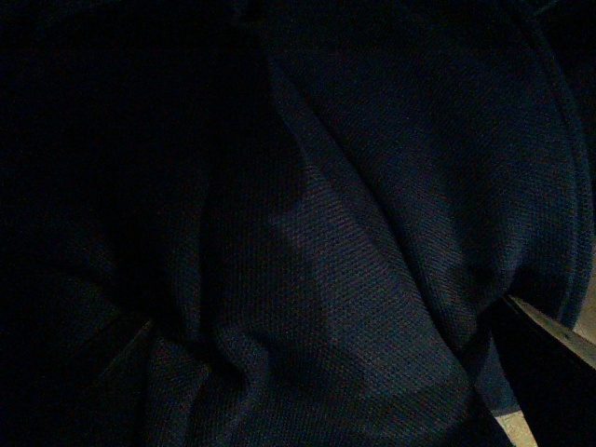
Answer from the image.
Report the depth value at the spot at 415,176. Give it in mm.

83 mm

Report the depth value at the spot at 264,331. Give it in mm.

75 mm

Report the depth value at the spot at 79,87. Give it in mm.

92 mm

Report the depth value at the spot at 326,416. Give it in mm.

79 mm

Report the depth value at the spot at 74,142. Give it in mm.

90 mm

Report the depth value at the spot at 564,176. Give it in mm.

82 mm

